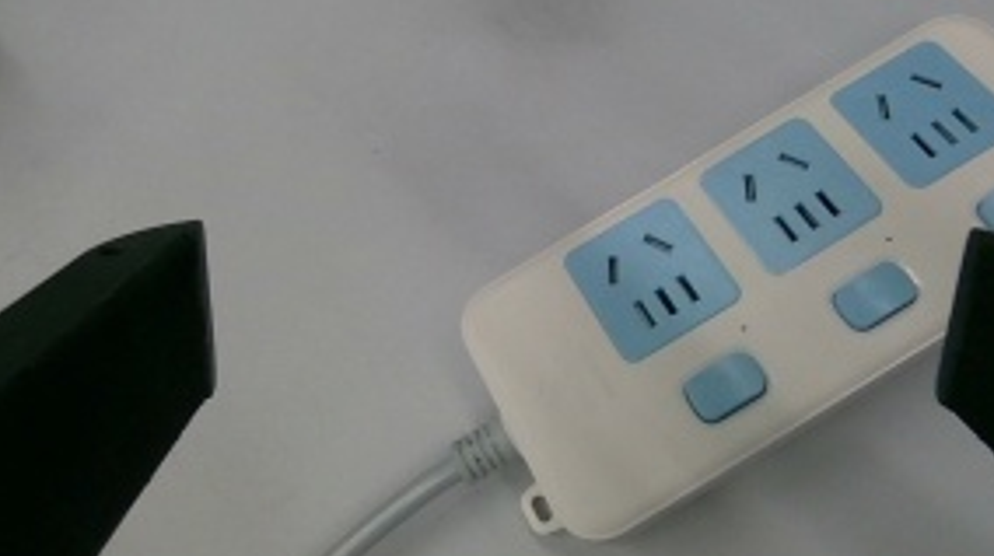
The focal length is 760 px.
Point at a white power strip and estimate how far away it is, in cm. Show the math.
Pixel: (750, 288)
Edges: (722, 148), (862, 382)
Span in pixels = sqrt((862 - 722)**2 + (382 - 148)**2) = 273 px
Real span ~ 6.7 cm
Distance = focal length * real span / span in pixels = 760 * 6.7 / 273 = 18.7 cm
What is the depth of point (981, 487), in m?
0.182
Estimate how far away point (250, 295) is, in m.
0.252
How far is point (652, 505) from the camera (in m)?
0.173
